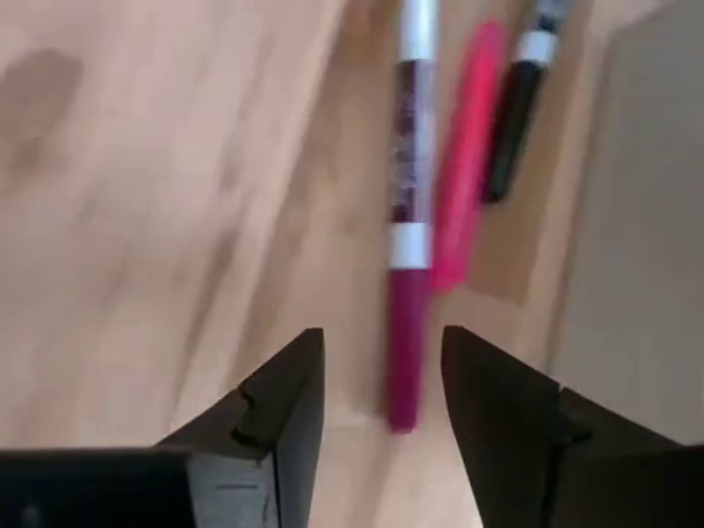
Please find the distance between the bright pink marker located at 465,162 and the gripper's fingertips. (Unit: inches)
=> 2.7 inches
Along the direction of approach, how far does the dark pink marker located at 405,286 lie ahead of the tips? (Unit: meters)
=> 0.029 meters
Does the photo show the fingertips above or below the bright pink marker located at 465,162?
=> below
